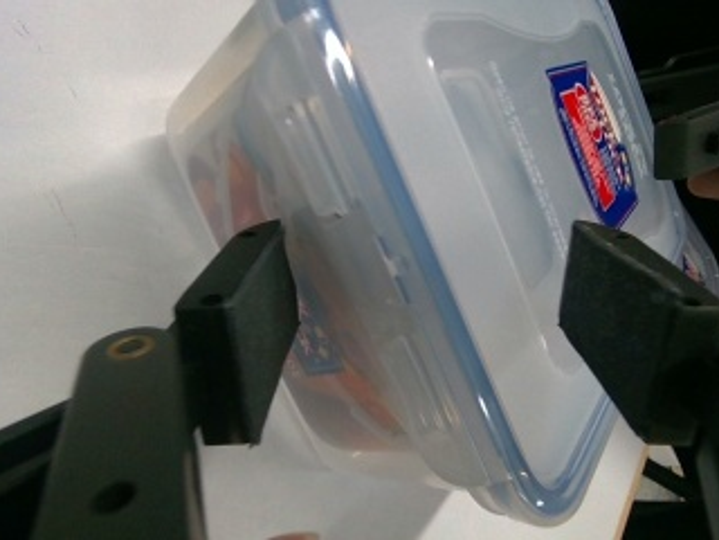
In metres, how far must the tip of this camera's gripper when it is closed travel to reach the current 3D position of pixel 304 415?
0.058

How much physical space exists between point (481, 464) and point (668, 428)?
3.2cm

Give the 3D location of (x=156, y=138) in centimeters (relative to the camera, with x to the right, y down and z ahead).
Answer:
(-5.4, -3.5, 13.5)

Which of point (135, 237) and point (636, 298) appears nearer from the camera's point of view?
point (636, 298)

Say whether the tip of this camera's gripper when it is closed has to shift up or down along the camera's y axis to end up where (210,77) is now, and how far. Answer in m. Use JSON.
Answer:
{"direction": "up", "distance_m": 0.035}

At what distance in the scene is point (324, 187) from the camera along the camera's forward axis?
0.265 ft

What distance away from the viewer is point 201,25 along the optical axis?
0.512 ft

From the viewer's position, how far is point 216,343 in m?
0.070

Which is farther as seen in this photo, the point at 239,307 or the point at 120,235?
the point at 120,235

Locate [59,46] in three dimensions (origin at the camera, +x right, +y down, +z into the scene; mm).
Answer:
(-74, -56, 127)

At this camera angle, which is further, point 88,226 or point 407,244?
point 88,226

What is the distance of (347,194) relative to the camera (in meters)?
0.079

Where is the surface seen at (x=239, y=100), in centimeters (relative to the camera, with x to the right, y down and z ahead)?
(-2.2, -3.1, 9.1)

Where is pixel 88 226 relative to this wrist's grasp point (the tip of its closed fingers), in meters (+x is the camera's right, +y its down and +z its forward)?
(-0.076, -0.006, 0.011)

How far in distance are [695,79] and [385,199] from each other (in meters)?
0.238

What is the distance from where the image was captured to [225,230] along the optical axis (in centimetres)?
11.9

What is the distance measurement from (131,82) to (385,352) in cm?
10.4

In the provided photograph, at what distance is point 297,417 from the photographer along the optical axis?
13.6 cm

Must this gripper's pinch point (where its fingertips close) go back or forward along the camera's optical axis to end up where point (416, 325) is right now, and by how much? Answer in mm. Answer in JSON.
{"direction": "back", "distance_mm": 25}

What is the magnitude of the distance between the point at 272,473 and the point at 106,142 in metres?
0.093

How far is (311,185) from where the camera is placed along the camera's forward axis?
0.270ft

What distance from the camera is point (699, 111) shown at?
18.0cm

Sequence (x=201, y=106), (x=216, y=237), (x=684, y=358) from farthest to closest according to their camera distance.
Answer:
(x=216, y=237) > (x=201, y=106) > (x=684, y=358)

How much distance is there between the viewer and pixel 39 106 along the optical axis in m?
0.119

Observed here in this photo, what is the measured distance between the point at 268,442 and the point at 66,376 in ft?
0.161

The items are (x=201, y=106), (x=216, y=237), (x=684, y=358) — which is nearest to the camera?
(x=684, y=358)

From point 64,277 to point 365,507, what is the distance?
0.322 ft
